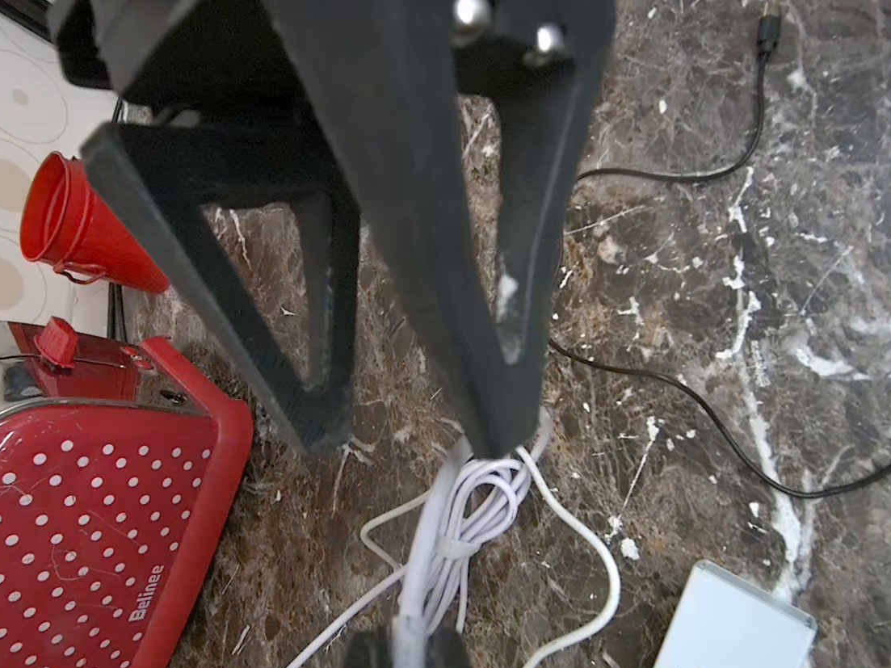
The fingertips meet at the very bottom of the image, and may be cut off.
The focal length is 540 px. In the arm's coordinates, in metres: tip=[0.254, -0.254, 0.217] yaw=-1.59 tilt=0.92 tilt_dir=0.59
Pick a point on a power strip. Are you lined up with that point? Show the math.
Power strip: at (735, 646)
Spot straight below the gripper: (664, 551)
Offset right in the image ≈ 0.029 m
Offset up in the image ≈ -0.028 m
Image right, in the arm's axes = (cos(yaw), sin(yaw)) = (cos(-1.59), sin(-1.59)) = (-0.019, -1.000)
Image up, in the arm's axes = (-sin(yaw), cos(yaw)) = (1.000, -0.019)
Move = offset right * image right + offset up * image up = 0.029 * (-0.019, -1.000) + (-0.028) * (1.000, -0.019) = (-0.029, -0.028) m
New position = tip + move = (0.254, -0.254) + (-0.029, -0.028) = (0.225, -0.282) m
Length of the move = sqrt((-0.029)^2 + (-0.028)^2) = 0.040 m
Lined up (within 0.02 m)? 0.040 >= 0.02, so no
